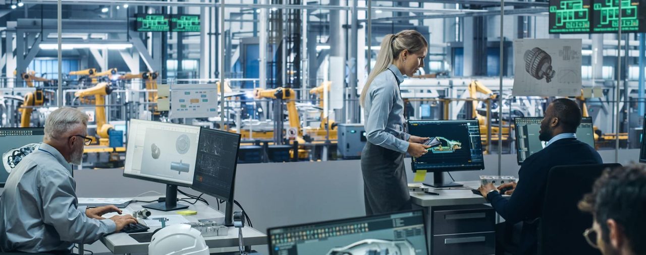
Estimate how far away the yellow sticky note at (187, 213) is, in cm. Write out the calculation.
Edges: (176, 212), (197, 212)
Actual size ≈ 10.0 cm
Size in the image = 197 − 176 = 21 px
Focal length ≈ 690 px
Distance from the camera = focal length × actual size / size in the image = 690 × 10.0 / 21 = 328.6 cm
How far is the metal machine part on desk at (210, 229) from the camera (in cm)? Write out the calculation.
Edges: (186, 223), (227, 234)
Actual size ≈ 17.3 cm
Size in the image = √((227 − 186)² + (234 − 223)²) = 42 px
Distance from the camera = focal length × actual size / size in the image = 690 × 17.3 / 42 = 284.2 cm
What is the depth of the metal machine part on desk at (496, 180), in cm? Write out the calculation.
Edges: (479, 180), (517, 180)
Actual size ≈ 22.4 cm
Size in the image = 517 − 479 = 38 px
Distance from the camera = focal length × actual size / size in the image = 690 × 22.4 / 38 = 406.7 cm
